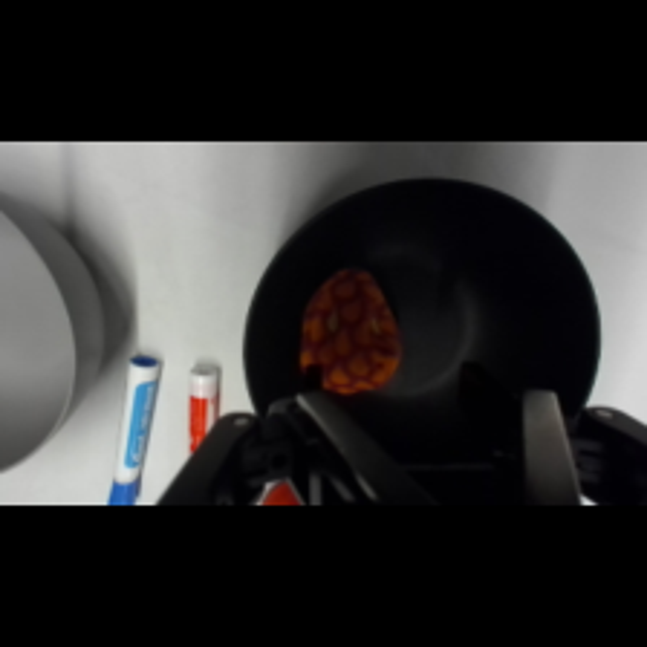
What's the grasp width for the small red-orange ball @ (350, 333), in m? about 0.056 meters
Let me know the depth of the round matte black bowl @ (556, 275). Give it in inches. about 6.9 inches
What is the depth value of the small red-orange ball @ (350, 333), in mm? about 203 millimeters
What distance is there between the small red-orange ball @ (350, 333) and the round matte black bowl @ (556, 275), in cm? about 10.8 centimeters
